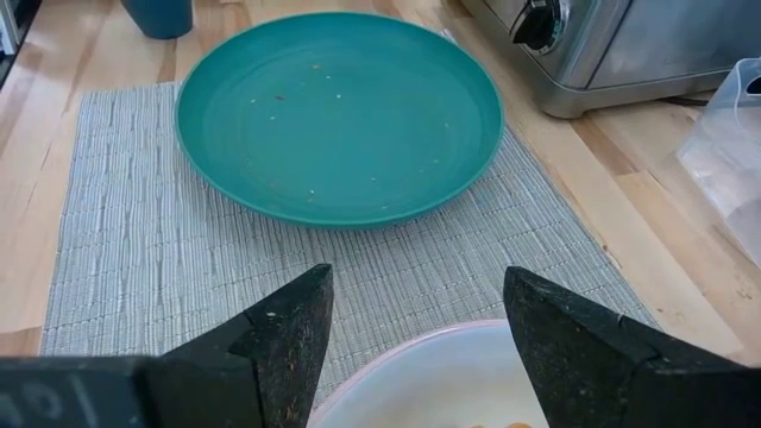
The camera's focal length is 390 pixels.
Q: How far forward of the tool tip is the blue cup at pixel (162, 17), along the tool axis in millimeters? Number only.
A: 348
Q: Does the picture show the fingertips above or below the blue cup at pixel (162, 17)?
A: below
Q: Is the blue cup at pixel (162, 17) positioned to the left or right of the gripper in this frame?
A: left
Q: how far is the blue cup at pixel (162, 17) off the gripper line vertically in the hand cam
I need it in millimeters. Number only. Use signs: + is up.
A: 110
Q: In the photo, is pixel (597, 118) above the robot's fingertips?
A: yes
